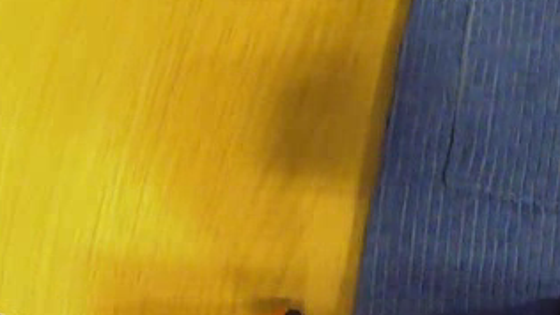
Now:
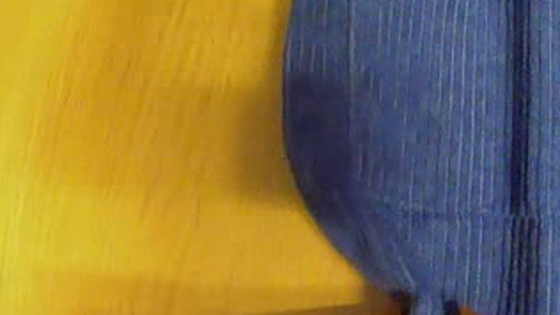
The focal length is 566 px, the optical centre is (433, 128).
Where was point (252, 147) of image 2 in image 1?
[362, 133]
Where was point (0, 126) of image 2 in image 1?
[97, 95]
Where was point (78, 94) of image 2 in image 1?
[187, 68]
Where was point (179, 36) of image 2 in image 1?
[300, 17]
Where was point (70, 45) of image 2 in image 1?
[179, 18]
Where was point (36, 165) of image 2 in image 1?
[135, 136]
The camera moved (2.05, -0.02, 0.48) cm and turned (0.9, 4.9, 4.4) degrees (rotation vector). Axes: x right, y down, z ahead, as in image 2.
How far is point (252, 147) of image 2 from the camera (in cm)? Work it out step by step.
In image 1: (362, 133)
Lens distortion: too large to triangulate
Depth ≈ 15.6 cm
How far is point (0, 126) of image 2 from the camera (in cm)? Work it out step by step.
In image 1: (97, 95)
Lens distortion: too large to triangulate
Depth ≈ 15.9 cm
